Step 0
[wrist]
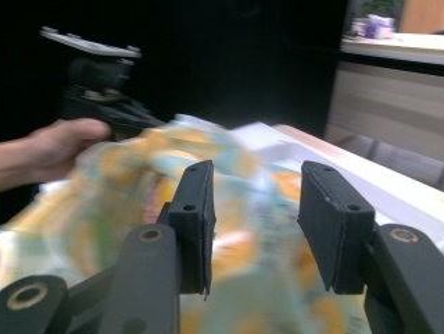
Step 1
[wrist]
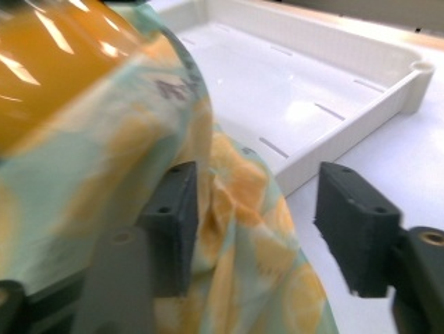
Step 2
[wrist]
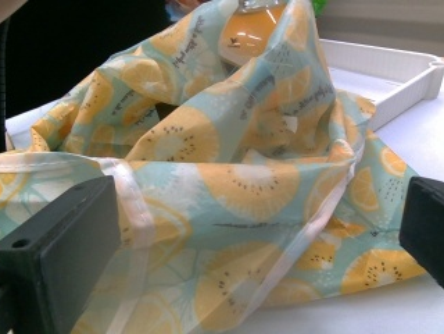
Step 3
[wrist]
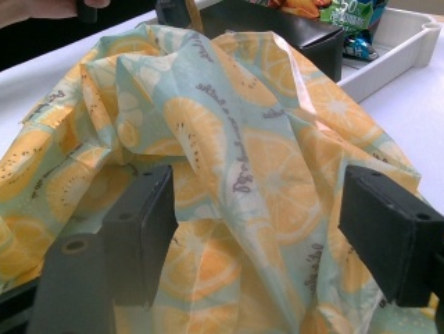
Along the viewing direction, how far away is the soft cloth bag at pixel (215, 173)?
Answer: 4.7 inches, roughly.
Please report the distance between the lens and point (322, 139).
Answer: Close to 5.6 inches.
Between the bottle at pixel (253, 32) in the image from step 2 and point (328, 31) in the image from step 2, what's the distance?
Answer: Somewhere around 64.1 inches.
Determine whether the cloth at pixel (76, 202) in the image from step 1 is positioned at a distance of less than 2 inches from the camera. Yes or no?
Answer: No
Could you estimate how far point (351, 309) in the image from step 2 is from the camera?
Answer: Looks like 6.6 inches.
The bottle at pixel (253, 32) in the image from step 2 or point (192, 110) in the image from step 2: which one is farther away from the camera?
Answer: The bottle at pixel (253, 32) in the image from step 2 is the more distant one.
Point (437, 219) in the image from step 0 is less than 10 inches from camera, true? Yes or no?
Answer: No
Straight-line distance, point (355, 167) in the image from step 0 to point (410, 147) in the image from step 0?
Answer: Roughly 44.9 inches.
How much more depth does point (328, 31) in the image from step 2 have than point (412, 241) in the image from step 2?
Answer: Approximately 58.6 inches.
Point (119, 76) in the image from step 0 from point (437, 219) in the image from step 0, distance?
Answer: Estimated: 16.1 inches.
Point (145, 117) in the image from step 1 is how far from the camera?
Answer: Looks like 3.7 inches.
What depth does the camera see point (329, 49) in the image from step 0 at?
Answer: It's about 52.2 inches away.
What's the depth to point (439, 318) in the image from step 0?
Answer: The depth is 1.8 inches.
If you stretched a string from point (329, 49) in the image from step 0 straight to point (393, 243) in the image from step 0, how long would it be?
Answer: It's about 56.8 inches.
